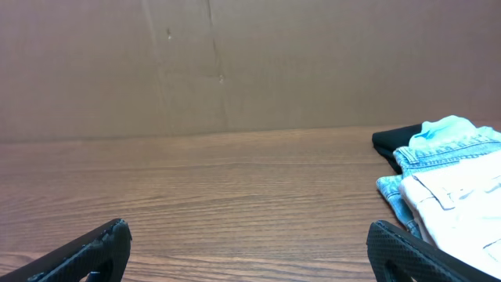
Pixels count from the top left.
fingertip-to-beige shorts at pixel (462, 200) distance (cm) = 32.8
